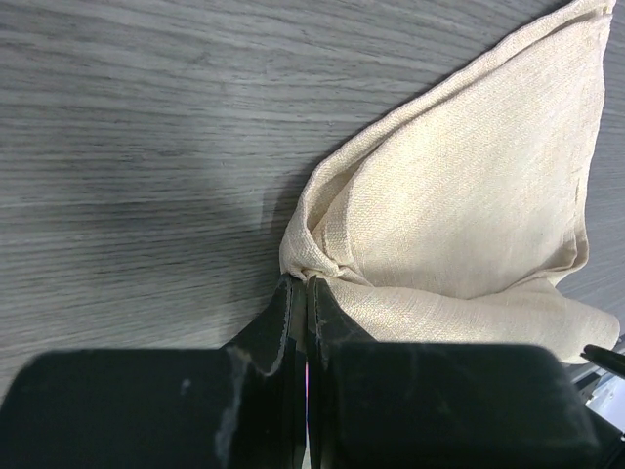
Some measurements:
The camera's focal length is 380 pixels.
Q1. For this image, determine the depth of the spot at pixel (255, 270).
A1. The depth of the spot at pixel (255, 270) is 5.6 in.

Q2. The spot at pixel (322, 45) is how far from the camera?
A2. Measured from the camera, the spot at pixel (322, 45) is 4.7 in away.

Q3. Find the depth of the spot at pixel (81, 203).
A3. In camera coordinates, the spot at pixel (81, 203) has a depth of 4.0 in.

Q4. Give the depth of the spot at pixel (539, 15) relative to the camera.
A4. The spot at pixel (539, 15) sits 6.6 in from the camera.

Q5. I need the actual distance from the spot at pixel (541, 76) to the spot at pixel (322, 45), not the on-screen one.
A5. The vector from the spot at pixel (541, 76) to the spot at pixel (322, 45) has a length of 4.9 in.

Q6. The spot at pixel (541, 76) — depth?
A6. From the lens, the spot at pixel (541, 76) is about 7.2 in away.

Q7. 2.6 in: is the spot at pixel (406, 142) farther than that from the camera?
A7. yes

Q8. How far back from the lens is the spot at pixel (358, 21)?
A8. The spot at pixel (358, 21) sits 4.9 in from the camera.

